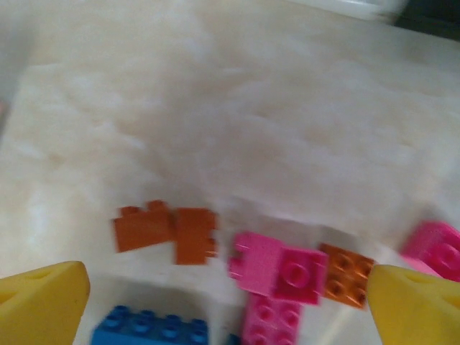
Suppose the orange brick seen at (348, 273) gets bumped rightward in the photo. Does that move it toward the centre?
no
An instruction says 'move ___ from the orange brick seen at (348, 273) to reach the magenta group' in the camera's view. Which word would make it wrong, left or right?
right
